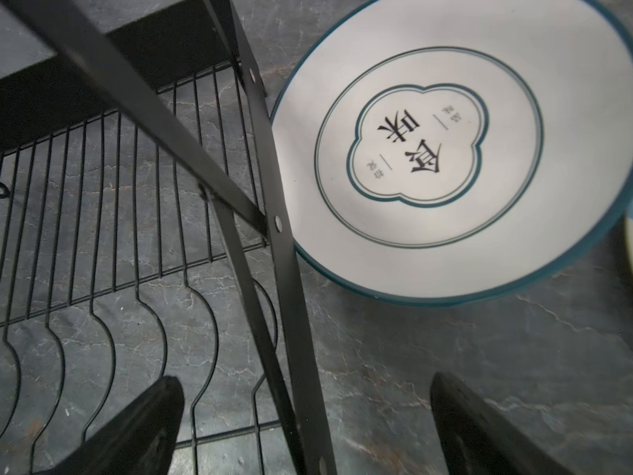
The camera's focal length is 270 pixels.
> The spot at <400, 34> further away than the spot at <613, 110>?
Yep
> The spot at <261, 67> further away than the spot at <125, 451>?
Yep
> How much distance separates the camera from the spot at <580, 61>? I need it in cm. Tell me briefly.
14.0cm from the camera.
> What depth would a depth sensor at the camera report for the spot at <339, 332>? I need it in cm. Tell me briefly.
It's 16.2cm away.
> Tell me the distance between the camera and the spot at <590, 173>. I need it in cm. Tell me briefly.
Its depth is about 12.8cm.
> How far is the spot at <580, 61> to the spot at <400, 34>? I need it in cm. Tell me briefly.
Best guess: 9.9cm.
